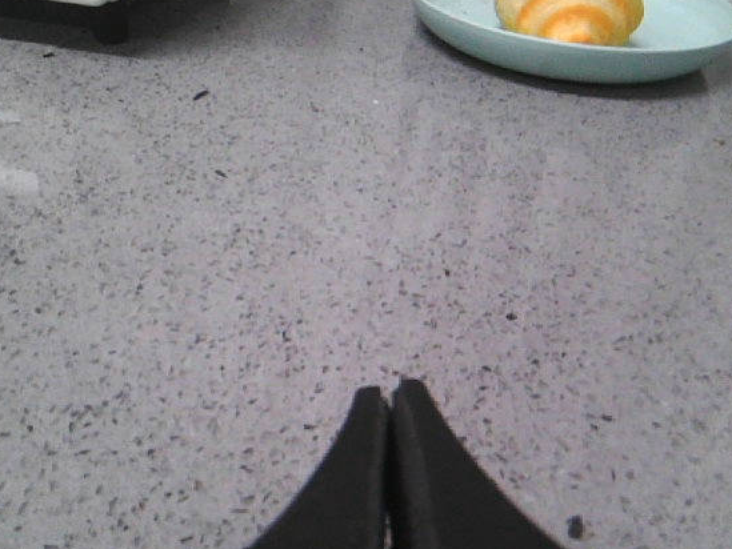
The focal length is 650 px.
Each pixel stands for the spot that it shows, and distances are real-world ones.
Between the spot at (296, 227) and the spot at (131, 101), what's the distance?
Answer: 125 mm
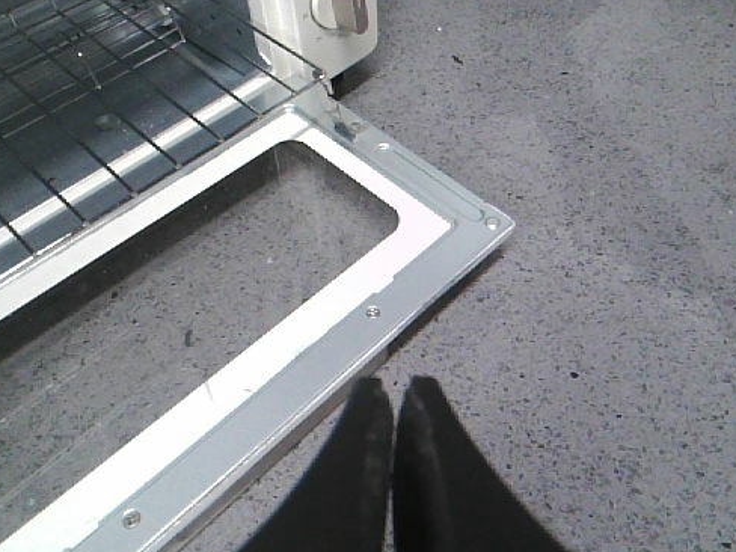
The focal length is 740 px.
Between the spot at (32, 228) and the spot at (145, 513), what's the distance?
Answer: 158 mm
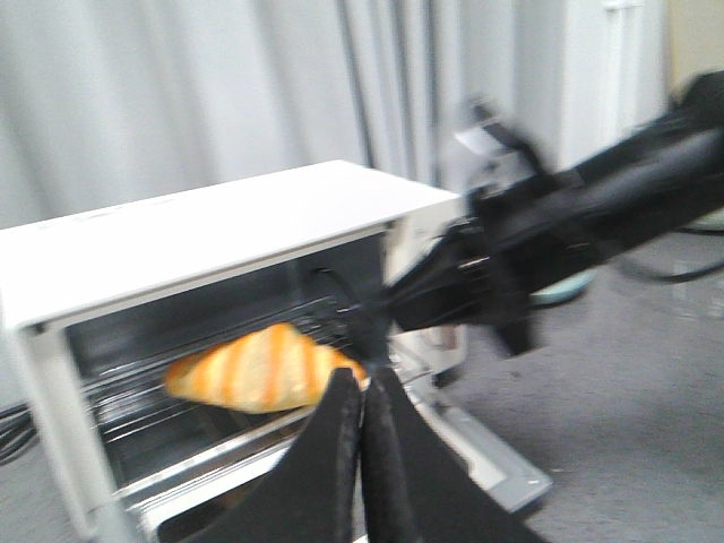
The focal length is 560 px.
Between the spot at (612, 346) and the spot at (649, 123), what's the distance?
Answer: 377 mm
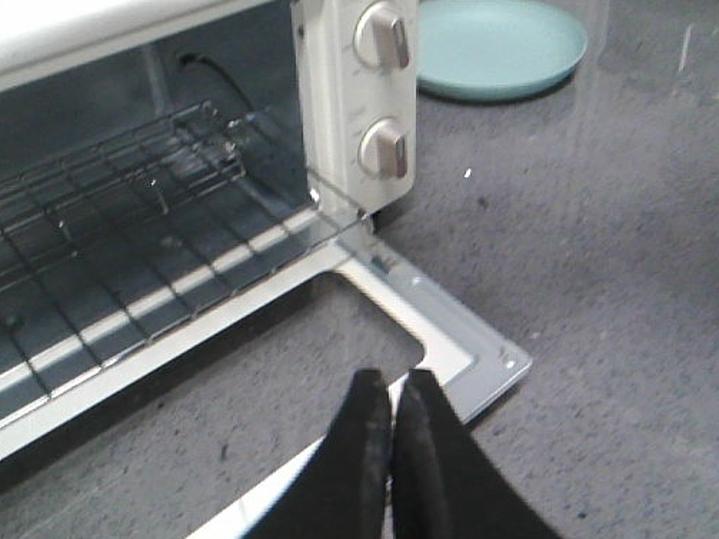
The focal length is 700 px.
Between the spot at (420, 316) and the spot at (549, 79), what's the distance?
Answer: 323 mm
